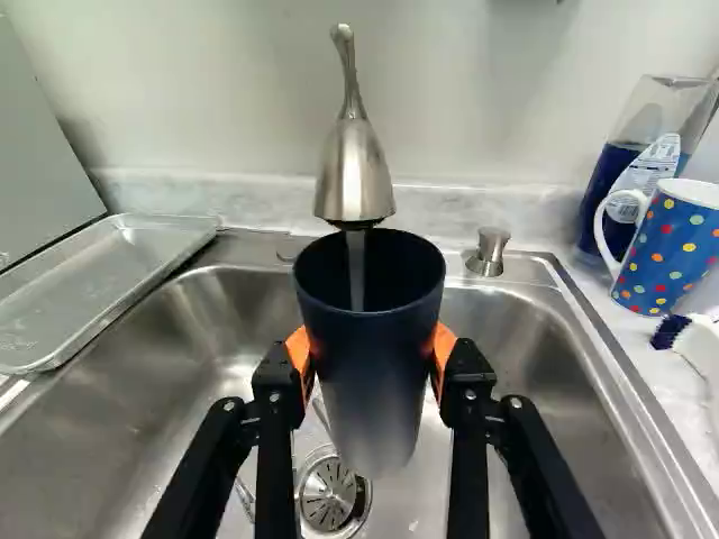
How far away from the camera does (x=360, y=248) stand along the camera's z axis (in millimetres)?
161

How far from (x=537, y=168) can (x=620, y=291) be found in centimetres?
21.1

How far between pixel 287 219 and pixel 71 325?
1.042ft

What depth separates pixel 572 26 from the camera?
0.307m

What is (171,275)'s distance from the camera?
386 millimetres

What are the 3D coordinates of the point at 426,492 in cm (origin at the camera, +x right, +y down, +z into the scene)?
(7.6, 28.3, 36.4)

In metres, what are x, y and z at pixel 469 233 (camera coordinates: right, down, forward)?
(0.168, -0.088, 0.454)

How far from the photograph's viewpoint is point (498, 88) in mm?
357

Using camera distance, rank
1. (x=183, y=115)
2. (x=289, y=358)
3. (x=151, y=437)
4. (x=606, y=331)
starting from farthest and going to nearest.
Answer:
(x=183, y=115) > (x=151, y=437) > (x=606, y=331) > (x=289, y=358)

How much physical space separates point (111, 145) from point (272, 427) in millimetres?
645

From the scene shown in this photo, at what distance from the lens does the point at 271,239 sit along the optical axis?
0.468 m

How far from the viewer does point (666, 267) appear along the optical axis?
0.282 meters

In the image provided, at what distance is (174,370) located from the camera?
400 mm

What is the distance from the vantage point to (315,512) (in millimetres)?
357

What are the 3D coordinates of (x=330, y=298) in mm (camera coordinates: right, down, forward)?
(-26, 9, 174)

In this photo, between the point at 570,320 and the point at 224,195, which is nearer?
the point at 570,320

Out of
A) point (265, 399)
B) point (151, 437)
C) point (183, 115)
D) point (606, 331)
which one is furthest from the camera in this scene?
point (183, 115)

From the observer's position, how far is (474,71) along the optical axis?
349mm

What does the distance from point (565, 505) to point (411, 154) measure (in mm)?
438

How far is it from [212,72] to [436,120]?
0.338 metres

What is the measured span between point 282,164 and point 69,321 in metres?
0.358

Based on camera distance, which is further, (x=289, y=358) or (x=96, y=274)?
(x=96, y=274)

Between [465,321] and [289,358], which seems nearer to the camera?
[289,358]
